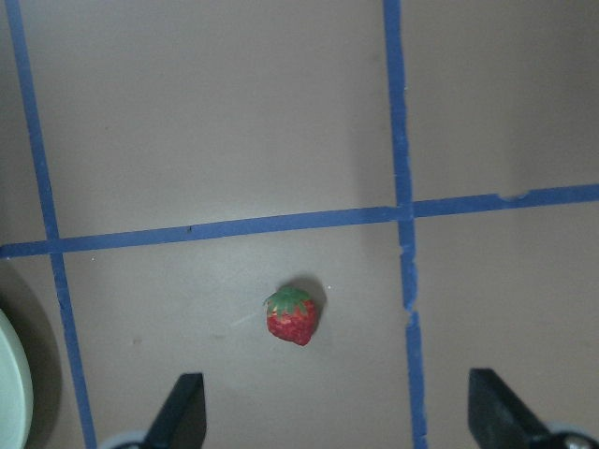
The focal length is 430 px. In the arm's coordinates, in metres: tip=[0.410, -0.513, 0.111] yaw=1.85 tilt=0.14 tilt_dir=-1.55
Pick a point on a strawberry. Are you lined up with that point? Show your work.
Strawberry: at (290, 308)
Spot straight below the gripper: (347, 303)
Offset right in the picture ≈ -0.034 m
Offset up in the picture ≈ 0.001 m
Picture right, in the arm's axes = (cos(yaw), sin(yaw)) = (cos(1.85), sin(1.85)) = (-0.276, 0.961)
Picture up, in the arm's axes = (-sin(yaw), cos(yaw)) = (-0.961, -0.276)
Move = offset right · picture right + offset up · picture up = -0.034 · (-0.276, 0.961) + 0.001 · (-0.961, -0.276) = (0.008, -0.033) m
Target = tip + move = (0.410, -0.513) + (0.008, -0.033) = (0.418, -0.546) m
Distance to move = √(0.008² + (-0.033)²) = 0.034 m
Lined up (within 0.02 m)? 0.034 ≥ 0.02, so no
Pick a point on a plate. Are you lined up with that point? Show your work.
Plate: at (15, 376)
Spot straight below the gripper: (347, 303)
Offset right in the picture ≈ -0.229 m
Offset up in the picture ≈ -0.051 m
Picture right, in the arm's axes = (cos(yaw), sin(yaw)) = (cos(1.85), sin(1.85)) = (-0.276, 0.961)
Picture up, in the arm's axes = (-sin(yaw), cos(yaw)) = (-0.961, -0.276)
Move = offset right · picture right + offset up · picture up = -0.229 · (-0.276, 0.961) + (-0.051) · (-0.961, -0.276) = (0.112, -0.206) m
Target = tip + move = (0.410, -0.513) + (0.112, -0.206) = (0.522, -0.719) m
Distance to move = √(0.112² + (-0.206)²) = 0.234 m
Lined up (within 0.02 m)? 0.234 ≥ 0.02, so no
